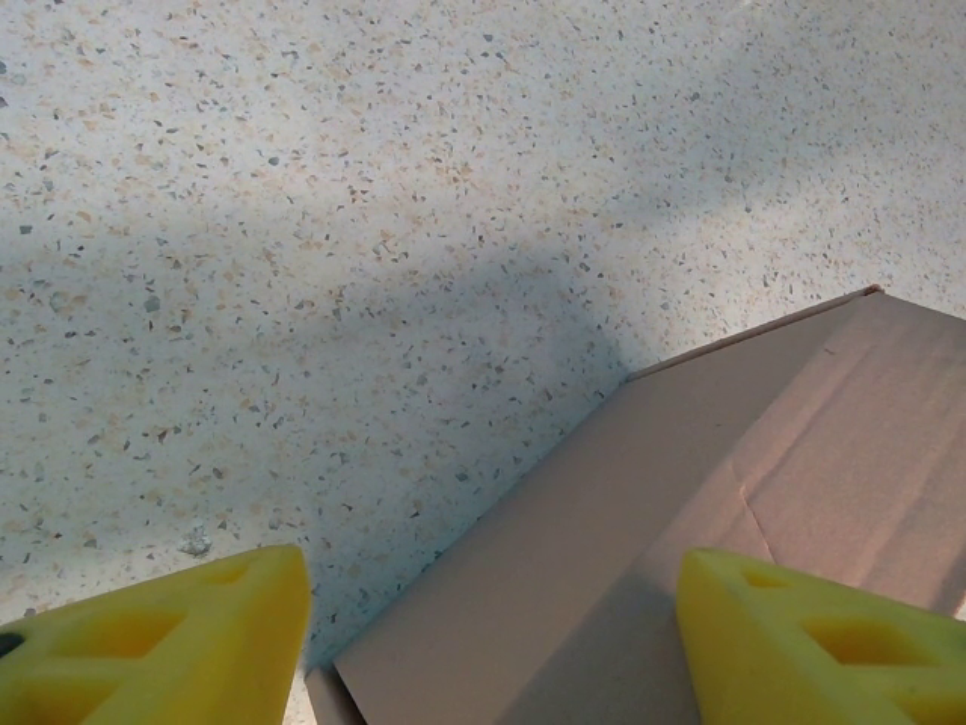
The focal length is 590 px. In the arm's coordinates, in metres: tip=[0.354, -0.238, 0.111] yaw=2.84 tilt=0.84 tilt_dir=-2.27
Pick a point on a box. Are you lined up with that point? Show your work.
Box: at (800, 444)
Going straight down, the gripper lands at: (366, 554)
Error right in the image ≈ 0.060 m
Error up in the image ≈ 0.024 m
Image right, in the arm's axes = (cos(yaw), sin(yaw)) = (cos(2.84), sin(2.84)) = (-0.955, 0.297)
Image up, in the arm's axes = (-sin(yaw), cos(yaw)) = (-0.297, -0.955)
Move = error right × image right + error up × image up = 0.060 × (-0.955, 0.297) + 0.024 × (-0.297, -0.955) = (-0.064, -0.005) m
Target = tip + move = (0.354, -0.238) + (-0.064, -0.005) = (0.290, -0.243) m
Length of the move = √((-0.064)² + (-0.005)²) = 0.064 m
Lined up (within 0.02 m)? 0.064 ≥ 0.02, so no
